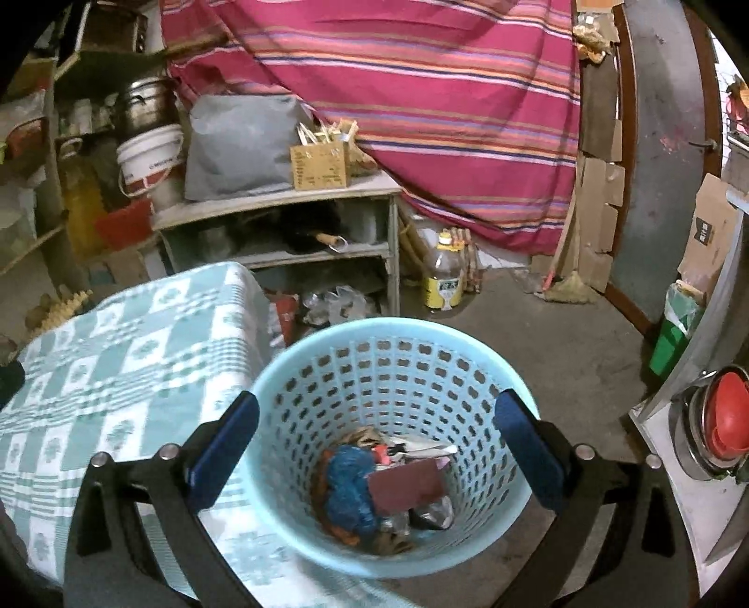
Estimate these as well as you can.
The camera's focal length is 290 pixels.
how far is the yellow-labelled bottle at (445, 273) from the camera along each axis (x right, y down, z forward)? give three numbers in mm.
(265, -127, 1064)
